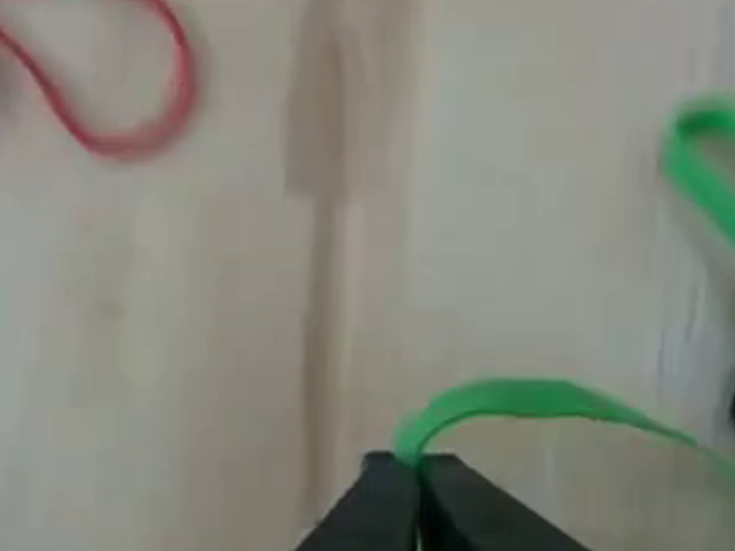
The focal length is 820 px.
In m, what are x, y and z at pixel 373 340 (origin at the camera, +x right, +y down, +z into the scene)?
(0.001, 0.012, 0.146)

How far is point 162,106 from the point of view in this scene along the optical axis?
15.8 centimetres

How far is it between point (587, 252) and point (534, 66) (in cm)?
3.5

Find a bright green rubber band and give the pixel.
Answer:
(590, 406)

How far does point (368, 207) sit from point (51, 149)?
0.208ft

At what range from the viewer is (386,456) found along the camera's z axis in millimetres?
104

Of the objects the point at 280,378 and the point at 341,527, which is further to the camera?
the point at 280,378

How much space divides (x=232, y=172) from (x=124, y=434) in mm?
53

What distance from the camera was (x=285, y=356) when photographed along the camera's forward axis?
0.147 metres

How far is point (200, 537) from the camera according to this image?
0.143m

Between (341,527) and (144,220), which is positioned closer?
(341,527)

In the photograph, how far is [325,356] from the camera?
5.76 inches

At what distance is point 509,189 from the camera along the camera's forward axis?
0.485ft

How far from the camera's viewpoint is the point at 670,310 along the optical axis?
0.463 feet

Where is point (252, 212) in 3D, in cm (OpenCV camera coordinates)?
(-2.1, -1.1, 15.2)

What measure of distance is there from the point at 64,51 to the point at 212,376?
71 mm

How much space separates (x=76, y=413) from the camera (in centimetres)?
15.0
